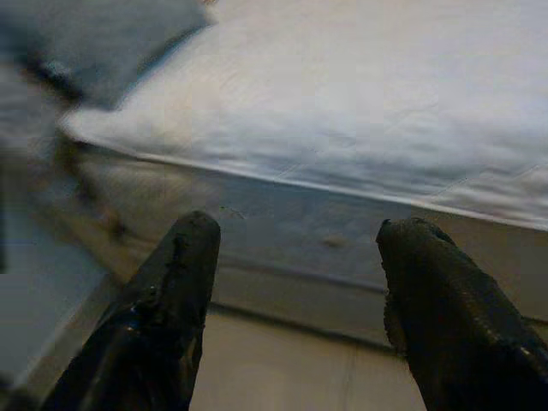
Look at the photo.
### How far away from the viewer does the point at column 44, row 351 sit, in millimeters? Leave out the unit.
865

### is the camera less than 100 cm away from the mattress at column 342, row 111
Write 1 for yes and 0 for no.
1

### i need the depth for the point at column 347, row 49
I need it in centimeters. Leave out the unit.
59.3

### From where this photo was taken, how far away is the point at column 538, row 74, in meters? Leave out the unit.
0.432

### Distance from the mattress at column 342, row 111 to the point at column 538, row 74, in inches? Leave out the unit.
9.7

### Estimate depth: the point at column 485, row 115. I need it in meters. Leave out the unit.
0.412

